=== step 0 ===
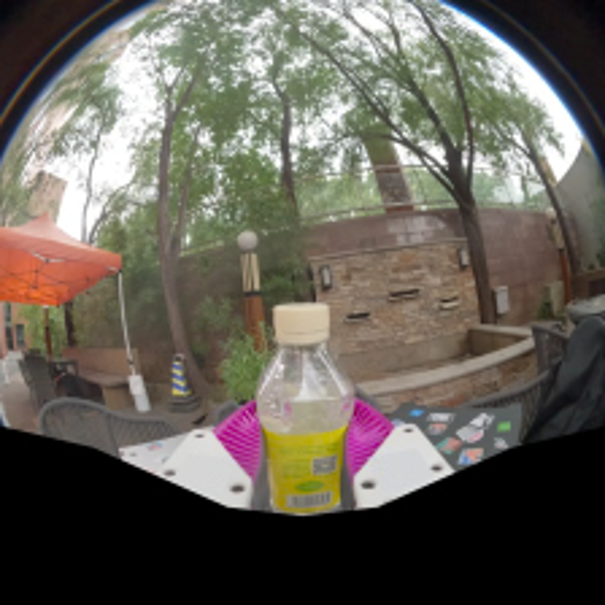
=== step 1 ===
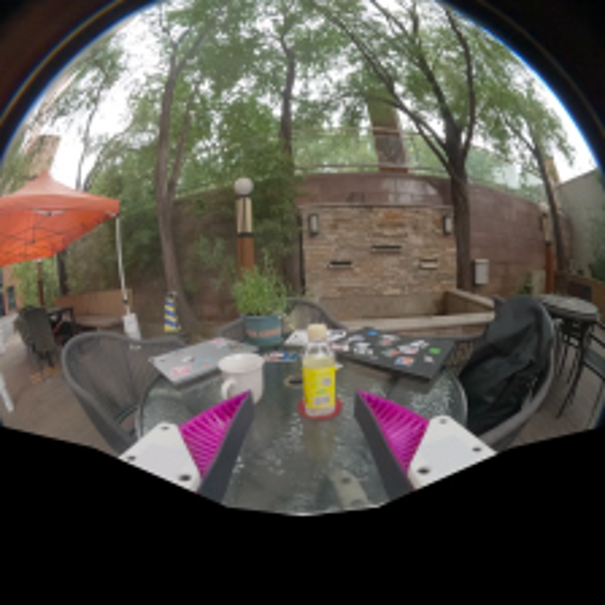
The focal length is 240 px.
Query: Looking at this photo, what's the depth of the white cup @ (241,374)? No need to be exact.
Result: 43 centimeters
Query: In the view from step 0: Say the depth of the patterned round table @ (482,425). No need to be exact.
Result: 33 centimeters
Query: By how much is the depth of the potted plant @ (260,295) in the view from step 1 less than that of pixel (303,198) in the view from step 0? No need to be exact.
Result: 226 centimeters
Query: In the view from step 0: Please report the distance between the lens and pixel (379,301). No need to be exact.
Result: 295 centimeters
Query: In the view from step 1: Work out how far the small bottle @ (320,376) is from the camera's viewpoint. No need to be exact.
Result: 38 centimeters
